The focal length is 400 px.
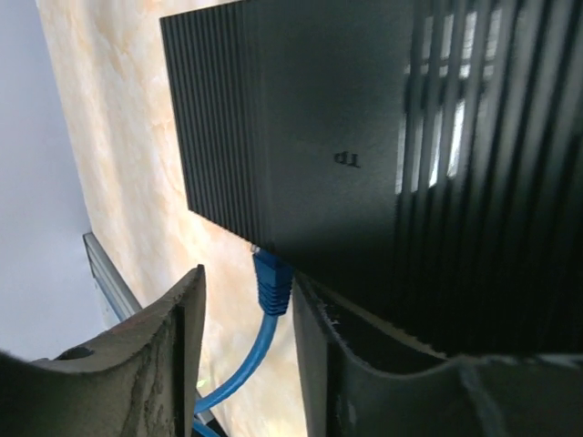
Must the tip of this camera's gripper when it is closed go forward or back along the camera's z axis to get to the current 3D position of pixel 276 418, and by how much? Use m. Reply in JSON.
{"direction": "forward", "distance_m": 0.065}

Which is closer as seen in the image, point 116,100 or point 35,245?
point 116,100

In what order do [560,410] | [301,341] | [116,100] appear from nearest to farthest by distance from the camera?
[560,410] → [301,341] → [116,100]

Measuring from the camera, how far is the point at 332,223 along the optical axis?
83mm

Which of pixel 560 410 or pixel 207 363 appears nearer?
pixel 560 410

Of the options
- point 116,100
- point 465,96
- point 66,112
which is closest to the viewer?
point 465,96

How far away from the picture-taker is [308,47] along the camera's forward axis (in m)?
0.075

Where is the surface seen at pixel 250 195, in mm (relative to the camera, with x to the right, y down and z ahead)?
(-11, -6, 105)

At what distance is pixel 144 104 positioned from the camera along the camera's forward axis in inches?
8.78

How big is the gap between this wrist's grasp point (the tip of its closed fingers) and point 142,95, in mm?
137

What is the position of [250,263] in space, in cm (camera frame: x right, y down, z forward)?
(-1.9, 2.1, 18.0)

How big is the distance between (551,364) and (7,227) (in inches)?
23.61

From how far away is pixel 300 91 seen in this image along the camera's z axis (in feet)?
0.255

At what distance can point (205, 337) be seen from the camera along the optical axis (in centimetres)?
26.5

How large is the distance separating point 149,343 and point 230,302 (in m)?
0.139

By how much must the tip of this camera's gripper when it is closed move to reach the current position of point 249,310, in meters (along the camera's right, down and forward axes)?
(-0.005, 0.025, 0.049)

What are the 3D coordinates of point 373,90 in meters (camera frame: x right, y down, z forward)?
(0.013, -0.021, 0.065)

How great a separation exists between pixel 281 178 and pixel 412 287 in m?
0.037

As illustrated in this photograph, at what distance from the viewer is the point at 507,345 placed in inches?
2.48

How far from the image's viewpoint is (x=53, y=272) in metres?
0.553

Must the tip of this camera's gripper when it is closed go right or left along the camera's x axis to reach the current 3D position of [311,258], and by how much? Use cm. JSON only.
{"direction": "right", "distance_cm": 2.1}

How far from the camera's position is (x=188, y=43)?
10.8 centimetres

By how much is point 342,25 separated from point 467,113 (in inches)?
1.12

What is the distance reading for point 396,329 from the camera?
8.1cm

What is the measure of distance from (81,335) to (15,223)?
0.775 feet

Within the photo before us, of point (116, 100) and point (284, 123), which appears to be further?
point (116, 100)

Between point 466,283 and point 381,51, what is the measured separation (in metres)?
0.039
